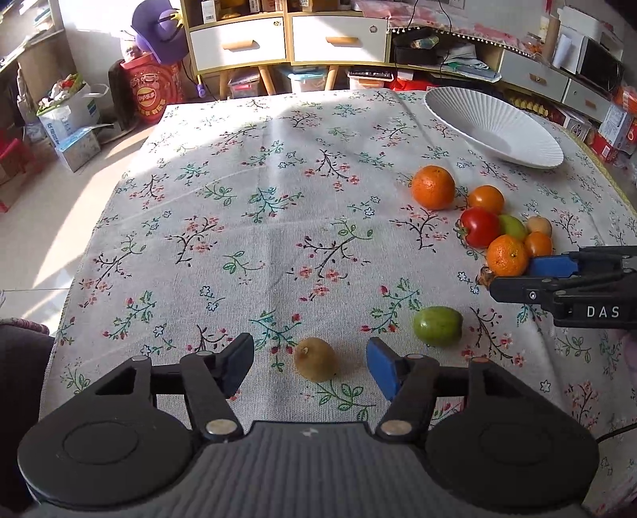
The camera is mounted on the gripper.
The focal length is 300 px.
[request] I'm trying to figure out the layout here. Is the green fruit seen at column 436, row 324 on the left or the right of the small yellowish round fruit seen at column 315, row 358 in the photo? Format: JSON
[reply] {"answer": "right"}
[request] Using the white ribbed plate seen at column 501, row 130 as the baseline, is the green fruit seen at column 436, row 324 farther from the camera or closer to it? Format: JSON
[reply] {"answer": "closer"}
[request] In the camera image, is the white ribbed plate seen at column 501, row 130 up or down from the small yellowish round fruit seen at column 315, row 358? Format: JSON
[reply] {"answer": "up"}
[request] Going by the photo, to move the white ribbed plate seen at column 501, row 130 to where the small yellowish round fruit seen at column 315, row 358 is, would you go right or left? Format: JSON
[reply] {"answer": "left"}
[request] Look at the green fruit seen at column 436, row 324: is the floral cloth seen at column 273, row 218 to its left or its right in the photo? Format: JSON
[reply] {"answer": "left"}
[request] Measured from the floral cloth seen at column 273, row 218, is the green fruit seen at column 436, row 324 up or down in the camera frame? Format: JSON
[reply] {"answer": "down"}
